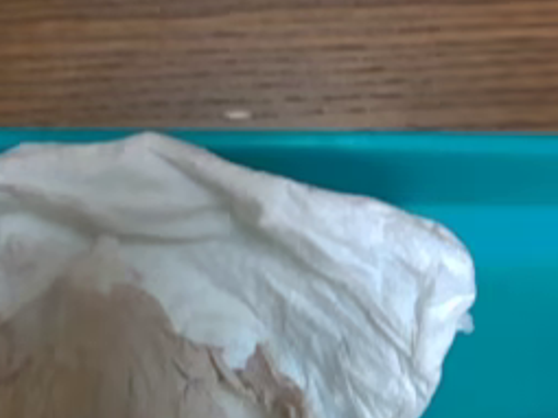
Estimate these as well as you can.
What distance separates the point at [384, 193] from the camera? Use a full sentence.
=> In camera coordinates, the point at [384, 193] has a depth of 6.6 inches.
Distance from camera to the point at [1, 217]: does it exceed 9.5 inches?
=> No.
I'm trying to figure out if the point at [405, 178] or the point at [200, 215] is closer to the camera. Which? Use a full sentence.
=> Weighing the point at [405, 178] against the point at [200, 215] for camera distance, the nearer is the point at [200, 215].
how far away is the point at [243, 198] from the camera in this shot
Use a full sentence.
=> Judging by eye, the point at [243, 198] is 5.3 inches from the camera.
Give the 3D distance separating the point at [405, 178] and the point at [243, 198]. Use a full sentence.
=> The distance separating the point at [405, 178] and the point at [243, 198] is roughly 1.8 inches.
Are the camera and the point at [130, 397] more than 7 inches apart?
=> No.
